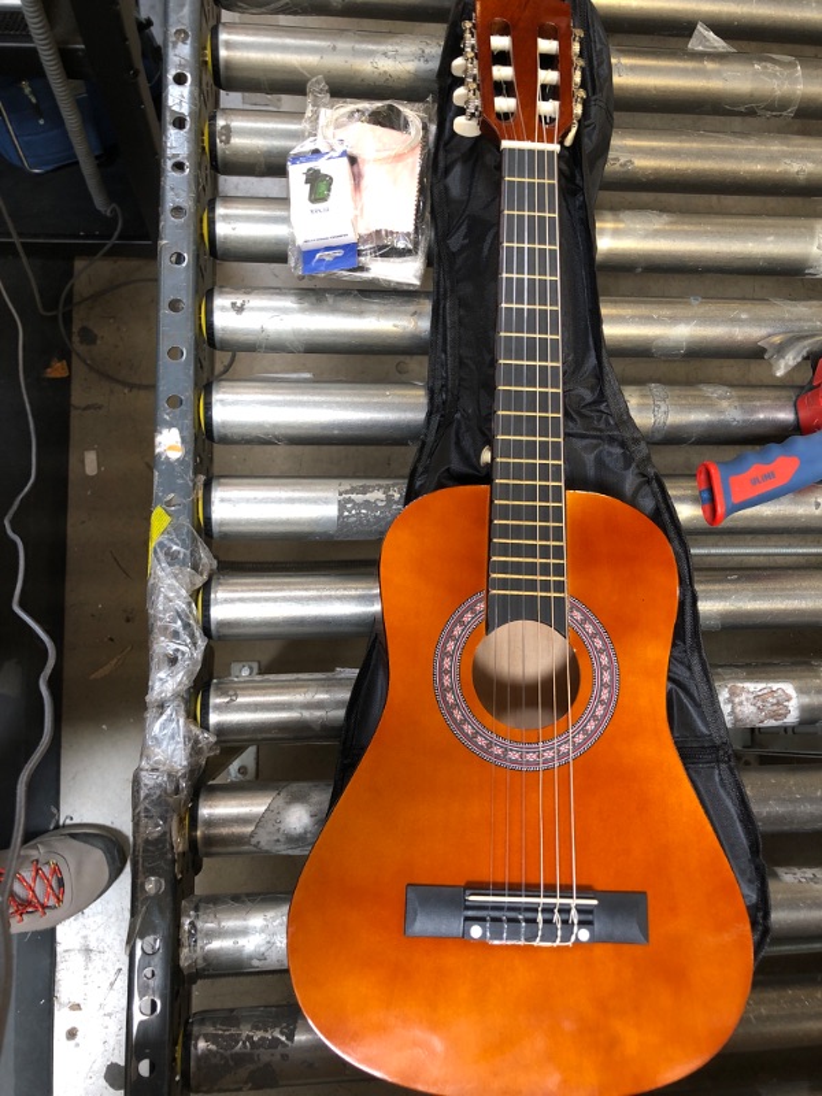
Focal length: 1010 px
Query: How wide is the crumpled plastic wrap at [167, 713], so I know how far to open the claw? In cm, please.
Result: Just about 5.5 cm.
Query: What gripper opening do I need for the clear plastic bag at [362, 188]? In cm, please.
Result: That'd be about 11.1 cm.
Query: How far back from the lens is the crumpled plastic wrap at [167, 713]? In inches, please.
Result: Roughly 31.2 in.
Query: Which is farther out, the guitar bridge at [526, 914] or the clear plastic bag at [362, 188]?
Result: My answer is the clear plastic bag.
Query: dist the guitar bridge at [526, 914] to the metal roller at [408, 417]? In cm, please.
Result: I get 41.9 cm.
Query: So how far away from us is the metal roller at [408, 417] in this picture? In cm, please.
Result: 87.2 cm or so.
